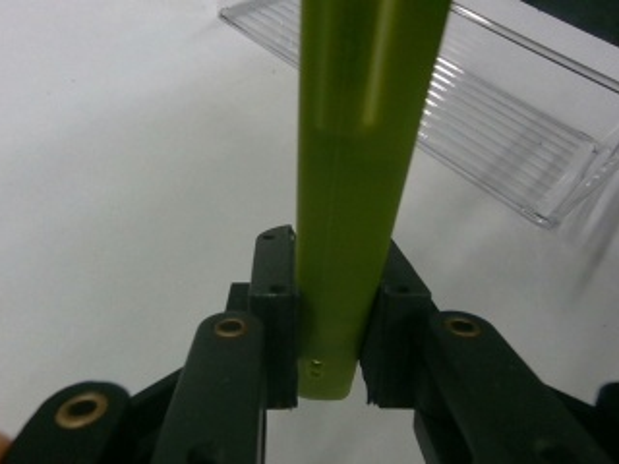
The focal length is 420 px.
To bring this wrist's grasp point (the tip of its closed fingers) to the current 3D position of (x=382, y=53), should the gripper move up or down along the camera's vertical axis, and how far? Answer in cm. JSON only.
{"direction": "up", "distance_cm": 3.0}

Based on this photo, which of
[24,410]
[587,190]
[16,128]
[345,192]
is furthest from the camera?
[587,190]

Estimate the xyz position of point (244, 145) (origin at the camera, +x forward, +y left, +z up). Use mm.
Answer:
(222, 35, 46)

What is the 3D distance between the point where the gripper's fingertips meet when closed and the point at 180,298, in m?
0.078

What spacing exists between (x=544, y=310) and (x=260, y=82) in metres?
0.197

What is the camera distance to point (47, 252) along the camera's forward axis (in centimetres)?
16.6

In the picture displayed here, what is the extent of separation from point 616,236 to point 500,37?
0.189 meters

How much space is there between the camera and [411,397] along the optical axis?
0.083 meters

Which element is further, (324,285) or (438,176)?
(438,176)

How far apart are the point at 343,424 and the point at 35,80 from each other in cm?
23.4

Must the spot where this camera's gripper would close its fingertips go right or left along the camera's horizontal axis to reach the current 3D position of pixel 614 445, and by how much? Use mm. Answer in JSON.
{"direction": "right", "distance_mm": 36}

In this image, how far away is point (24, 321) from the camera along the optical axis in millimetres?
148

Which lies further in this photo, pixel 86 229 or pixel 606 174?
pixel 606 174

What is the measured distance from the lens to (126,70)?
0.787ft

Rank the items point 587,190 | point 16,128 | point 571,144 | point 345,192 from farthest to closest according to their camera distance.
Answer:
point 571,144 → point 587,190 → point 16,128 → point 345,192

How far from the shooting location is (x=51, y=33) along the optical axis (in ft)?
0.811

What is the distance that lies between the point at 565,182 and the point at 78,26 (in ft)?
1.008

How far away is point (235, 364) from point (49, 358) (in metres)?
0.117

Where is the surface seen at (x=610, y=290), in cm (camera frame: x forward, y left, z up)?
(20.7, -14.3, -2.8)

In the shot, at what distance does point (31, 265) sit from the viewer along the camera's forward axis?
0.529ft

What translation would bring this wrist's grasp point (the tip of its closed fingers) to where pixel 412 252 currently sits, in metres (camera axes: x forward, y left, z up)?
(0.087, -0.045, -0.002)

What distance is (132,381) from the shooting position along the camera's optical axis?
14.5 centimetres

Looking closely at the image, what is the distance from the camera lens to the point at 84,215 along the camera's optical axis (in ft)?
0.587

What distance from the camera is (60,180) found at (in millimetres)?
187

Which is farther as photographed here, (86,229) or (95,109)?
(95,109)

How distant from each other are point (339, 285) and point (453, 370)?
0.083 feet

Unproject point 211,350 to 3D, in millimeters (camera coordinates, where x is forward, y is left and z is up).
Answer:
(66, 15, -19)
